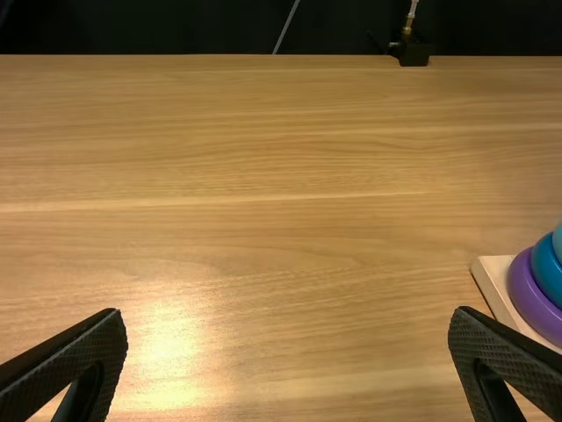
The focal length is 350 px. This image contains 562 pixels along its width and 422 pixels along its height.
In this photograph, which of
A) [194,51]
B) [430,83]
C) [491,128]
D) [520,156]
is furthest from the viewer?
[194,51]

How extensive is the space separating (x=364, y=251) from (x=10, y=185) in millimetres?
322

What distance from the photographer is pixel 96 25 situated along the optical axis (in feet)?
1.756

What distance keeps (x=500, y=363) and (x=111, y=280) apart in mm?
244

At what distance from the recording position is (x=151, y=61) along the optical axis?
1.745ft

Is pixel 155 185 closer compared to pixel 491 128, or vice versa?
pixel 155 185

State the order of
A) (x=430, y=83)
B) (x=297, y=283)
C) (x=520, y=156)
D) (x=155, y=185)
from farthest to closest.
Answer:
1. (x=430, y=83)
2. (x=520, y=156)
3. (x=155, y=185)
4. (x=297, y=283)

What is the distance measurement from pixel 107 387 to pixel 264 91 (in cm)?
44.1

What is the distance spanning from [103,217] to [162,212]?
1.89 inches

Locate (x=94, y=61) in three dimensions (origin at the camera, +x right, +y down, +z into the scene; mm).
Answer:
(-293, -229, 525)

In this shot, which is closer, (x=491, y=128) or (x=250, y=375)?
(x=250, y=375)

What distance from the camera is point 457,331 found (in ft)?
0.256

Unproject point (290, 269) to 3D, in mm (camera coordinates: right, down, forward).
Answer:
(5, 45, 256)

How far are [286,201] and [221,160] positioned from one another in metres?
0.089

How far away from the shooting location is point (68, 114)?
0.406 metres

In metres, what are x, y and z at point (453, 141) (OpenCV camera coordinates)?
(0.195, -0.078, 0.393)

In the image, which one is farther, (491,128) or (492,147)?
(491,128)

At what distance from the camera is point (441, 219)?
0.301 meters

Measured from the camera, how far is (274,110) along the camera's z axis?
43.1 centimetres

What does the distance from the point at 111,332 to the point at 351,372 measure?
16.5 centimetres

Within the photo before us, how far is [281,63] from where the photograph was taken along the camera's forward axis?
0.542 metres

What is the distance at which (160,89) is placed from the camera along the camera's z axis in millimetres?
462

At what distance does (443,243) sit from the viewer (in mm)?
280
